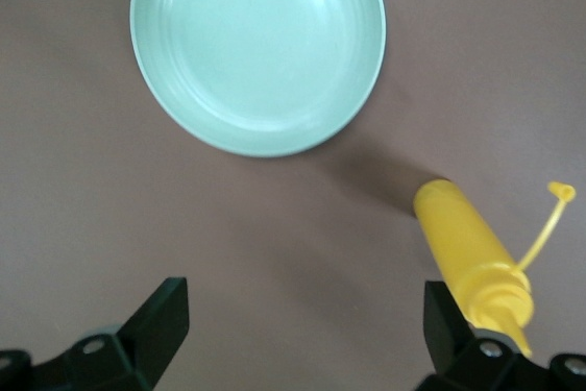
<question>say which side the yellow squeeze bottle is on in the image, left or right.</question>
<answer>Right</answer>
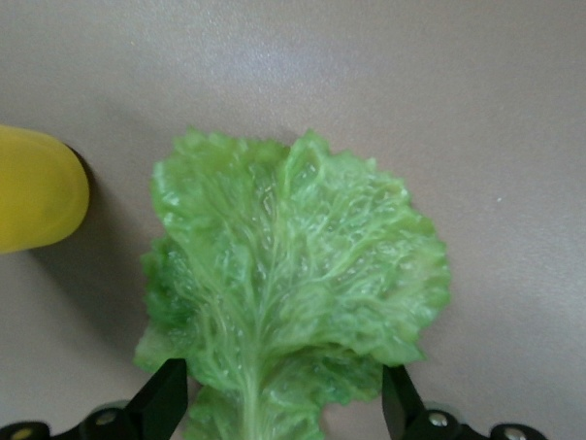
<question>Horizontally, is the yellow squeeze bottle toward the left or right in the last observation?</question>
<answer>Left</answer>
